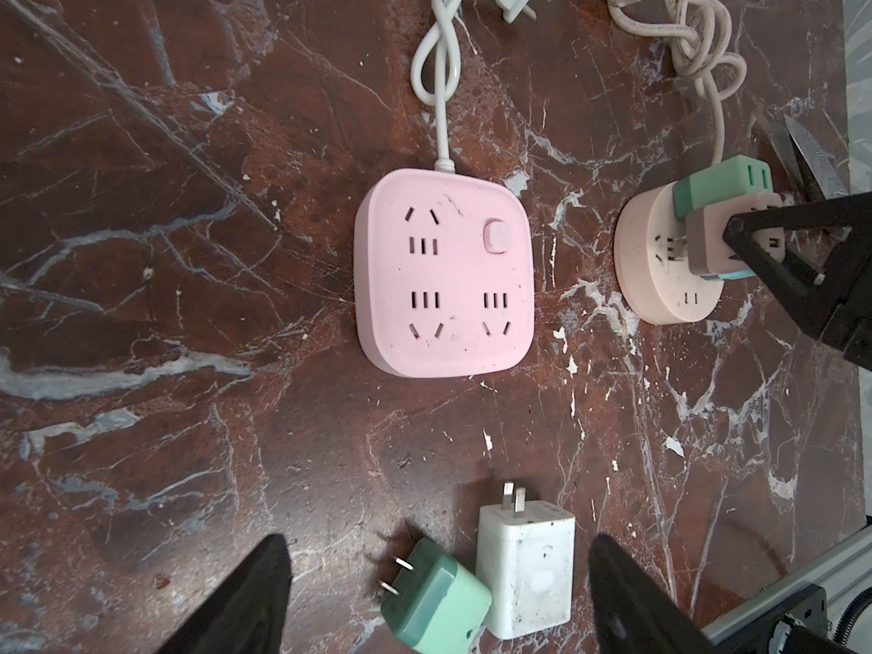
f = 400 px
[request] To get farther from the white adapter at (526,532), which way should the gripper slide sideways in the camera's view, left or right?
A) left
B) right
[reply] A
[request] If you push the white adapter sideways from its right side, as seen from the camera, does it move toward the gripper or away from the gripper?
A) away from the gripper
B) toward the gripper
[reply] B
